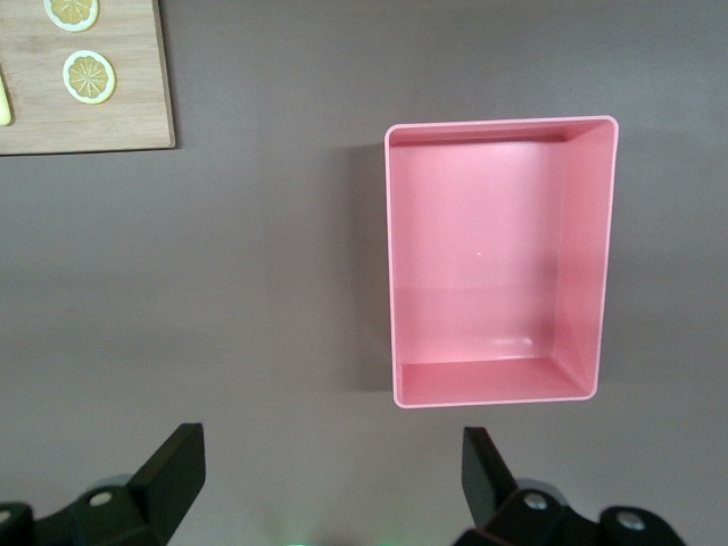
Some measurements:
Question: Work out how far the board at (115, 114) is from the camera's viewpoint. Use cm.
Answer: 52.7 centimeters

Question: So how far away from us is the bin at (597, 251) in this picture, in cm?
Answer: 49.6 centimeters

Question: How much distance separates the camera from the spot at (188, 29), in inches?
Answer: 20.3 inches

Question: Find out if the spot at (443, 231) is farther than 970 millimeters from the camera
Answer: no

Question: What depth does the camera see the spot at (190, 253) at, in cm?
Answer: 57.8 centimeters

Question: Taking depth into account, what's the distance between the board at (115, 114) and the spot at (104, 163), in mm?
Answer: 65 millimeters

